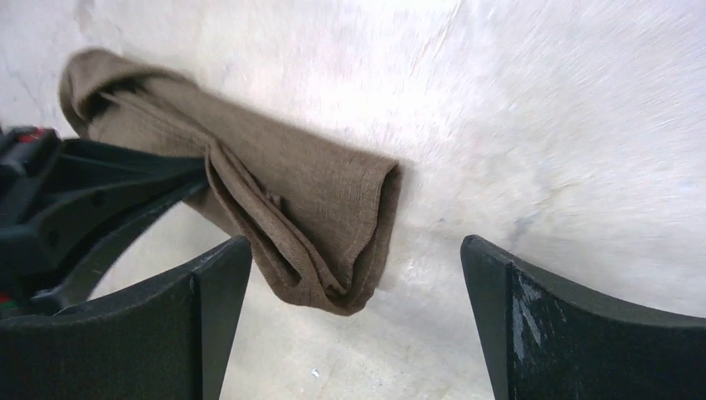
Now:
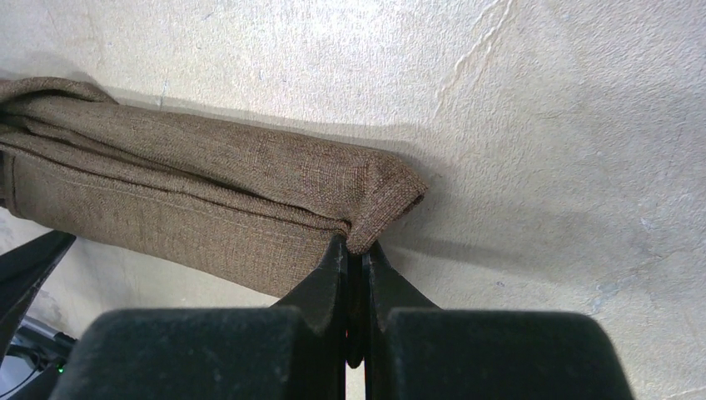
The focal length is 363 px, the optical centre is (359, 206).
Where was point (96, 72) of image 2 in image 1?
[190, 47]
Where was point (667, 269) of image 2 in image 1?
[561, 203]
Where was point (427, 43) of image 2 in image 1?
[407, 29]
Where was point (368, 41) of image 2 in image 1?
[372, 27]
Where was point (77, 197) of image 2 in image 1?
[144, 132]
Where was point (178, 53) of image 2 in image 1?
[250, 34]
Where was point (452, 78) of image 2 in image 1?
[420, 52]
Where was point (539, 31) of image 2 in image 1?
[474, 22]
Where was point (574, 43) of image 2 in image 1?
[494, 30]
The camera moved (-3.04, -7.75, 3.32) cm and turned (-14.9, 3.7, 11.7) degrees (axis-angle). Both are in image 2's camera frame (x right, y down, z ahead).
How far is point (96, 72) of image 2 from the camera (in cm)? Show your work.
Match in image 1: (190, 47)
Lens distortion: small
Without the rotation = (190, 47) rotated by (14.9, -3.7, -11.7) degrees = (85, -41)
Parallax in y = -41 − 72 = -113 px
Pixels from centre = -41 − 206 = -247 px
Depth = (focal length × move down − pixels from centre × move ahead) ÷ parallax = (363 × (-7.75) − (-247) × 3.32) ÷ (-113) = (-2813.25 − (-820.04)) ÷ (-113) = -1993.21 ÷ (-113) = 17.6 cm
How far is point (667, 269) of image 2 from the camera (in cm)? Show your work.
Match in image 1: (561, 203)
Lens distortion: small
Without the rotation = (561, 203) rotated by (14.9, -3.7, -11.7) degrees = (526, 68)
Parallax in y = 68 − 269 = -201 px
Pixels from centre = 68 − 206 = -138 px
Depth = (focal length × move down − pixels from centre × move ahead) ÷ parallax = (363 × (-7.75) − (-138) × 3.32) ÷ (-201) = (-2813.25 − (-458.16)) ÷ (-201) = -2355.09 ÷ (-201) = 11.7 cm
